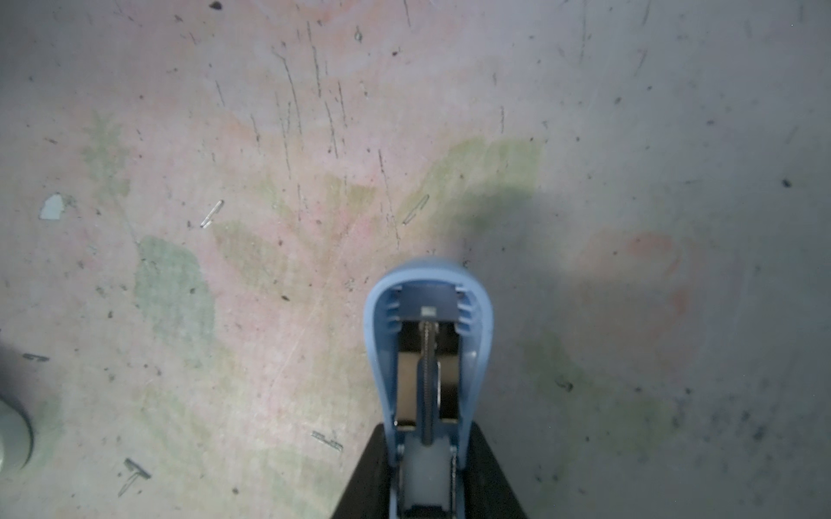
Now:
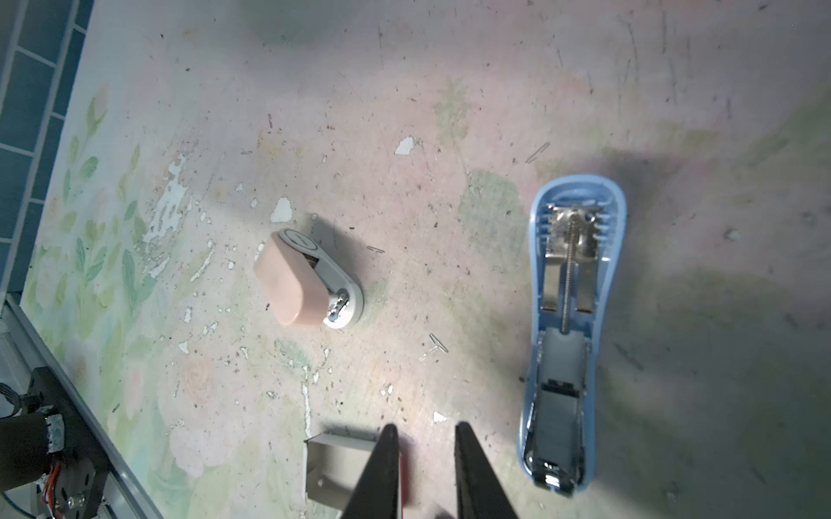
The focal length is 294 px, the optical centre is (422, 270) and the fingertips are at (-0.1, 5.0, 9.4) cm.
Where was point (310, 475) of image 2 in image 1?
out of view
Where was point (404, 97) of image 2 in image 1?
[40, 137]
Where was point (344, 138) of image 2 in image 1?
out of view
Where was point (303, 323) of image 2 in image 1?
out of view
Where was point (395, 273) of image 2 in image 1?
[68, 386]
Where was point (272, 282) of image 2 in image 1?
out of view
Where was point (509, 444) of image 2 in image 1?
out of view
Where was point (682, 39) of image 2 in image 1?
[333, 81]
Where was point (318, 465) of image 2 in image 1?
out of view
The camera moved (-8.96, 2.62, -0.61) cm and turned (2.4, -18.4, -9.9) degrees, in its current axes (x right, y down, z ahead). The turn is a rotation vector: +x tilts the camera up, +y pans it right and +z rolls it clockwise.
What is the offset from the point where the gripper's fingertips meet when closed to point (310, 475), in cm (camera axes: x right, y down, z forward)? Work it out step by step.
Match in image 1: out of view, so can't triangulate
Depth ~ 16.0 cm
Right of the camera ~ -6.1 cm
Down from the camera ~ 10.4 cm
Offset = (right, down, depth) - fingertips = (-6.1, 10.4, 16.0) - (-0.1, 5.0, 9.4) = (-6.0, 5.4, 6.6) cm
Between the fingers? no
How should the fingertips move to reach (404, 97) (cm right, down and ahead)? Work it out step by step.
Match in image 1: (40, 137)
Lens distortion: small
With the camera's turn undone = (40, 137) rotated by (-2.4, 18.4, 9.9) degrees = (245, 144)
Shift in x = 245 - 404 = -159 px
Pixels from centre = 245 - 422 = -177 px
Depth = (focal length * move right - pixels from centre * move ahead) / shift = (294 * (-8.96) - (-177) * (-0.61)) / (-159) = (-2634.24 - 107.97) / (-159) = -2742.21 / (-159) = 17.2 cm
Right of the camera ~ -1.0 cm
Down from the camera ~ -9.6 cm
Offset = (right, down, depth) - fingertips = (-1.0, -9.6, 17.2) - (-0.1, 5.0, 9.4) = (-0.9, -14.6, 7.8) cm
Between the fingers? no
